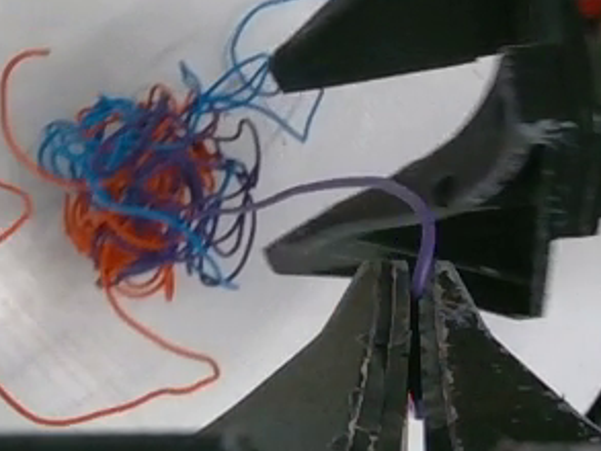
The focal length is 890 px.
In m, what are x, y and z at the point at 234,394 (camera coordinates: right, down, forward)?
(-0.026, 0.070, 0.381)

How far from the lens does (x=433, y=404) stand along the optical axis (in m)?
0.086

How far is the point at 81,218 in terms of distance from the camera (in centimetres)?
35.8

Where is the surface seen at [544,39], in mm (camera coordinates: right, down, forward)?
(51, -39, 176)

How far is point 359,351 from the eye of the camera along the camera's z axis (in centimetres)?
10.0

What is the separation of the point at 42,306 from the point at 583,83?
0.247 meters

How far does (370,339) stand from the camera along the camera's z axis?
10.4cm

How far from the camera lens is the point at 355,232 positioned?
0.238 m

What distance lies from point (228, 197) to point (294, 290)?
0.050m

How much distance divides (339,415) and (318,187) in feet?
1.062

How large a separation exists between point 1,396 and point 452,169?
0.218m

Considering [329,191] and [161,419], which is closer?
[161,419]

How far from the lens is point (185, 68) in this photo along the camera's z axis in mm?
390

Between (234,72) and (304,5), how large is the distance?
51 mm

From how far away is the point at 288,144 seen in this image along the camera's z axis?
1.330 feet

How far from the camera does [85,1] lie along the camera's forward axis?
37.7 centimetres

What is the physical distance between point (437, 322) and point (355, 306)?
1.2 cm

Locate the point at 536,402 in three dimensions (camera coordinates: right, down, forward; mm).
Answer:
(23, 17, 83)

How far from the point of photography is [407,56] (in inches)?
11.26
